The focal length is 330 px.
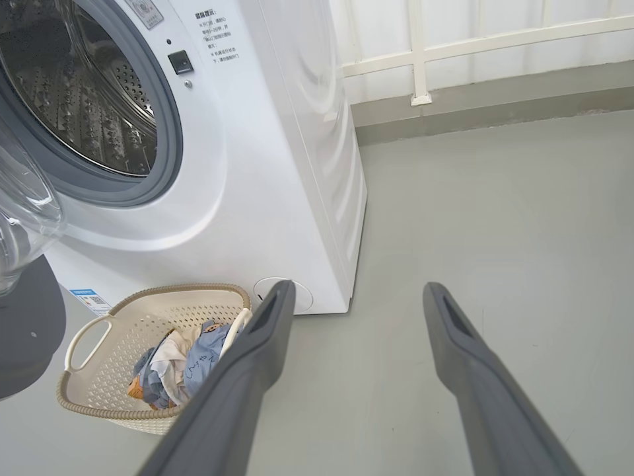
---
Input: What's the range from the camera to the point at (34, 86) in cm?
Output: Approximately 54.5 centimetres.
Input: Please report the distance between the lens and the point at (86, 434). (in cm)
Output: Approximately 58.4 centimetres.
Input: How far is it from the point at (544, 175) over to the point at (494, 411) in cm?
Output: Approximately 90.4 centimetres.
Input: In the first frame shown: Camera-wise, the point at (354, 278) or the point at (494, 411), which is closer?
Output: The point at (494, 411).
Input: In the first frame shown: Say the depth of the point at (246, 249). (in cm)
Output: Approximately 52.5 centimetres.
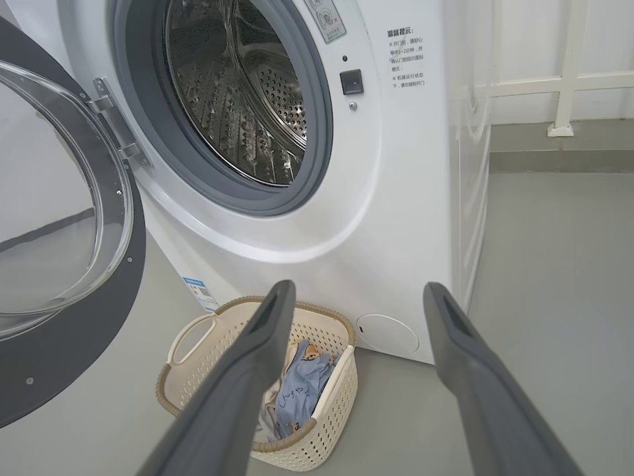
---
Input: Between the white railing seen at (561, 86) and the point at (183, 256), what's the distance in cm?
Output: Approximately 110.6 centimetres.
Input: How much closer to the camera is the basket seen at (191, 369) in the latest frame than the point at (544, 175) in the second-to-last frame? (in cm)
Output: 21.0 centimetres.
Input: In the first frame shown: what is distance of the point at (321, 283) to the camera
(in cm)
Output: Approximately 54.6 centimetres.
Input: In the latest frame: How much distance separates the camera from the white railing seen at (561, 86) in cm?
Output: Approximately 88.1 centimetres.
